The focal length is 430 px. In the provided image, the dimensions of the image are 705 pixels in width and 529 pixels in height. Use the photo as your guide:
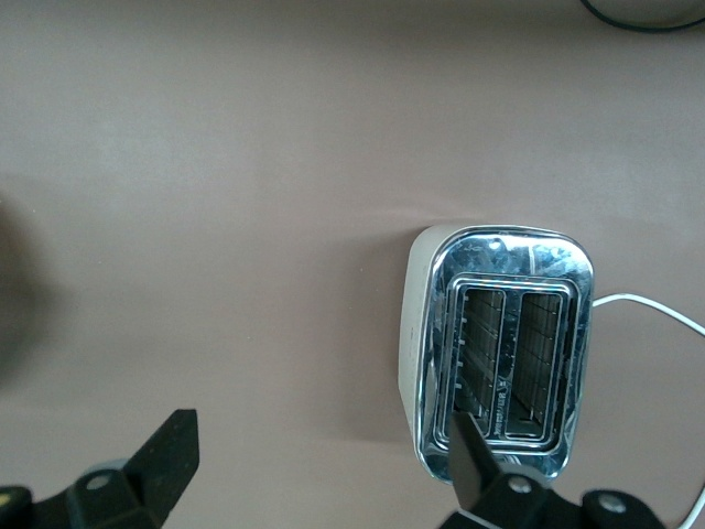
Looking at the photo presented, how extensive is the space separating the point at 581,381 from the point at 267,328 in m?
0.37

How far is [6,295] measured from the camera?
561 millimetres

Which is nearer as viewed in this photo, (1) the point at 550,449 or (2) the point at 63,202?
(1) the point at 550,449

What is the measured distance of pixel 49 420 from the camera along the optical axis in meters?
0.58

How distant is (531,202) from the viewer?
55.2 centimetres

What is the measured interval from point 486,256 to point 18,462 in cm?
68.1

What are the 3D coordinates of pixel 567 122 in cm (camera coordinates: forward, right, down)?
(54.1, 27.2, -18.4)

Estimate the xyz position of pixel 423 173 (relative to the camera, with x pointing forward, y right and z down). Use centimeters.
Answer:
(54.7, 8.7, -11.9)

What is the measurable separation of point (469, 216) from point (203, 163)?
1.148 feet

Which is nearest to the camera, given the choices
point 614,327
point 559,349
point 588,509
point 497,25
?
point 588,509

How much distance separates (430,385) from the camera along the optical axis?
394 mm

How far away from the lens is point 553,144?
21.41 inches

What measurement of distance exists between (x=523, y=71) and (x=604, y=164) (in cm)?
15.9

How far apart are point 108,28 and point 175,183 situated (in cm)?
20.5

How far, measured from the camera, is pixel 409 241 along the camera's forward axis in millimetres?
557

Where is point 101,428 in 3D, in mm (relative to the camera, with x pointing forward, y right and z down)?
(583, -350, 223)

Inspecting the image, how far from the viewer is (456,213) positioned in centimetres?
55.3

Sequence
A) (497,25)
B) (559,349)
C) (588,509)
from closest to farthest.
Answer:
1. (588,509)
2. (559,349)
3. (497,25)

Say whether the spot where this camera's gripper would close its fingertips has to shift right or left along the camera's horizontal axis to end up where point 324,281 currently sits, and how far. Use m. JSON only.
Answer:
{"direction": "left", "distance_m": 0.030}

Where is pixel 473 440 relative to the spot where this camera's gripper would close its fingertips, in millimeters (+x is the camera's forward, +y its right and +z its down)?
(-37, 46, -8)

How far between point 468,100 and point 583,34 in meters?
0.16

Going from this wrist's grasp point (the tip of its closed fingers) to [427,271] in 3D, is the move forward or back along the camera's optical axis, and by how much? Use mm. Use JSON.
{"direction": "forward", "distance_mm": 227}

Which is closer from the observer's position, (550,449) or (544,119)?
(550,449)

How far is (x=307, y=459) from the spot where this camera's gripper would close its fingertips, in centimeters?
47.7

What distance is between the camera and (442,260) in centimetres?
37.7

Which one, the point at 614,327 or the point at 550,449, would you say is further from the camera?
the point at 614,327

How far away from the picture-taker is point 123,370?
0.57 meters
